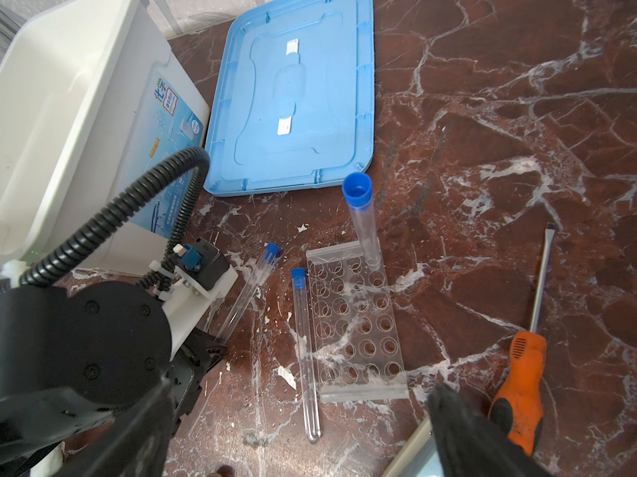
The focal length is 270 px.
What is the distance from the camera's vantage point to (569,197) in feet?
0.887

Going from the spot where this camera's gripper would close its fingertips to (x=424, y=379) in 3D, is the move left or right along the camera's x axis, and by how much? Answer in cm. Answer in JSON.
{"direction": "right", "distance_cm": 10.5}

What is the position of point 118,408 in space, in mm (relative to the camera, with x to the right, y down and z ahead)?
(-91, 73, 115)

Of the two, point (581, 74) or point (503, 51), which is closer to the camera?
point (581, 74)

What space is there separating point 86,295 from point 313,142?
0.982 feet

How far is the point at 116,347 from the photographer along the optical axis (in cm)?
12.2

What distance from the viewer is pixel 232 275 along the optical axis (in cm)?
25.0

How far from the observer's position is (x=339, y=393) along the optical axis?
26.8 cm

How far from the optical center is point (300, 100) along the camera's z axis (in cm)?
38.8

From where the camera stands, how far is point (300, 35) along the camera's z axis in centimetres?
42.8

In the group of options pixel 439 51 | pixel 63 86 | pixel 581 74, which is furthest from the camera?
pixel 63 86

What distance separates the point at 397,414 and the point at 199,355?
7.32 inches

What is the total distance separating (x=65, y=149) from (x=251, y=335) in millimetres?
249

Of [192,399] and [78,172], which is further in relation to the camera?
[78,172]

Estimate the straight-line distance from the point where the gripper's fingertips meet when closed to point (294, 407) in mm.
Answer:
215

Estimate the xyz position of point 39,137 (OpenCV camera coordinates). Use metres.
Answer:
(-0.403, -0.137, 0.358)

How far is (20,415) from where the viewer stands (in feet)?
0.348

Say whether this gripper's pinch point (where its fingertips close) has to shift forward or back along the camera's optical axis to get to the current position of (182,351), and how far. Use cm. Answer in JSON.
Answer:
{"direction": "forward", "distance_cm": 12.0}

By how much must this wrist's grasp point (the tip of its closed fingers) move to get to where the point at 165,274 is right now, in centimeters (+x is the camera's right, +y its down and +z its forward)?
(-10.9, -2.5, 10.3)

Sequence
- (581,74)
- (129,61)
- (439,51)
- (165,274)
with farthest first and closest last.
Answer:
(439,51)
(581,74)
(129,61)
(165,274)

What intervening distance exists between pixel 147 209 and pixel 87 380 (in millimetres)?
253

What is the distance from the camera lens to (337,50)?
1.300 ft

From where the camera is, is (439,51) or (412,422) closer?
(412,422)

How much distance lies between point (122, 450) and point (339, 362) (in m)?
0.234

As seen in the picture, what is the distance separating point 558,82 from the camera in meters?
0.305

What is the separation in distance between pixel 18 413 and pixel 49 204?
172 mm

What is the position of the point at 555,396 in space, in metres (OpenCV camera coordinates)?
(0.188, 0.119, 0.230)
